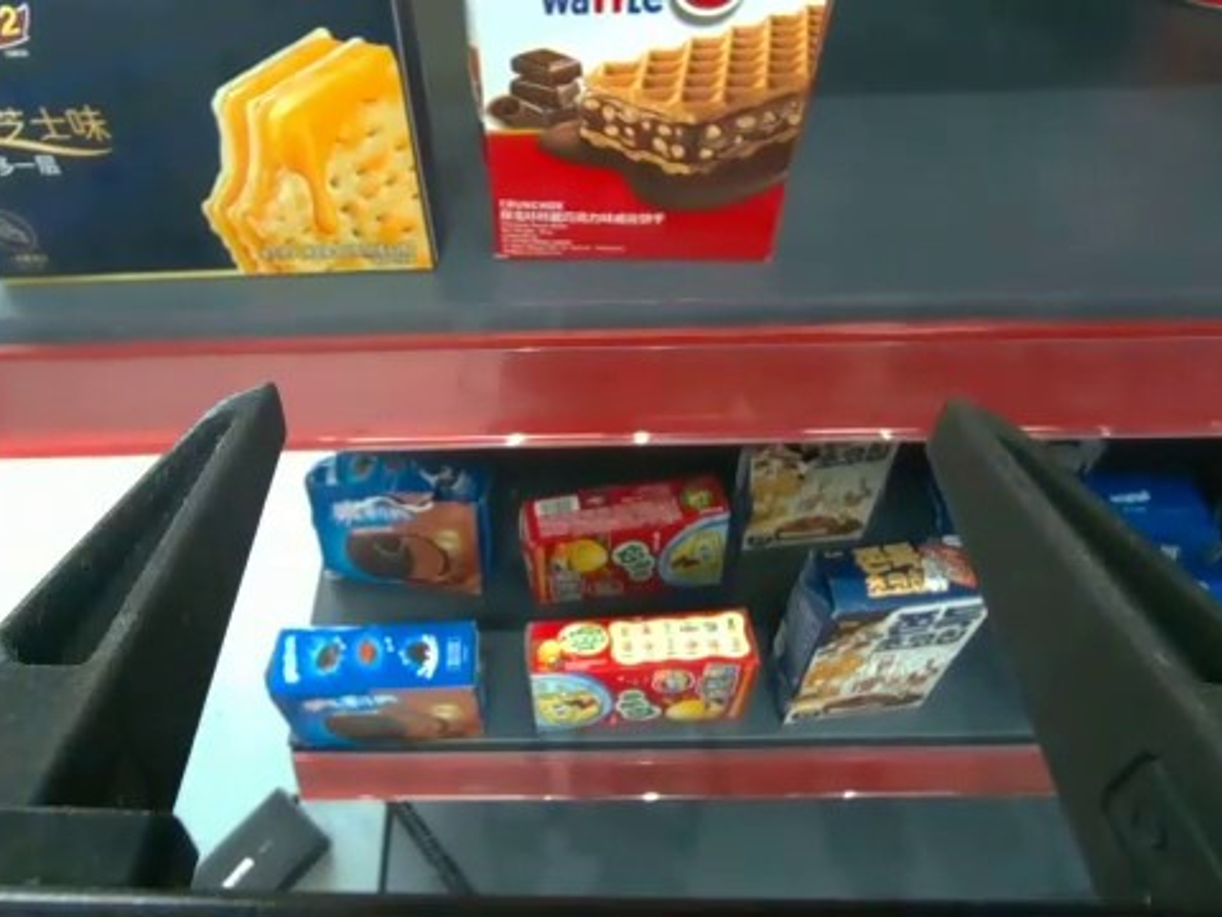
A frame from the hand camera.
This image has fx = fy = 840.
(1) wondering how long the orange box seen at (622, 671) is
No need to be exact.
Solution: 14 cm.
